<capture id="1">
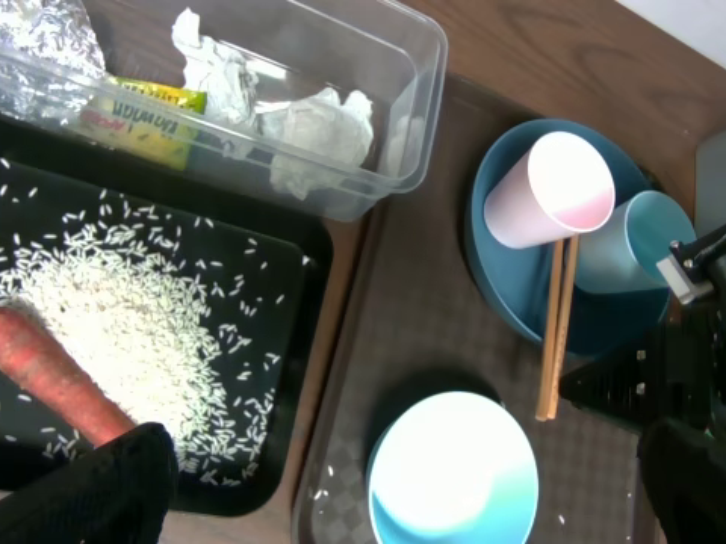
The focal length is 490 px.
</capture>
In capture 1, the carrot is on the left.
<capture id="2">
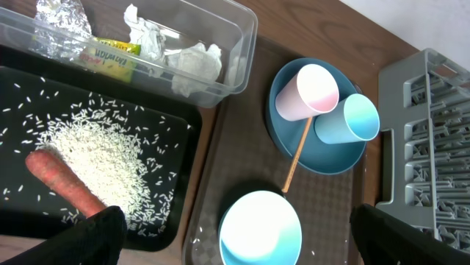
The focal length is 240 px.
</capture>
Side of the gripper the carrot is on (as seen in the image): left
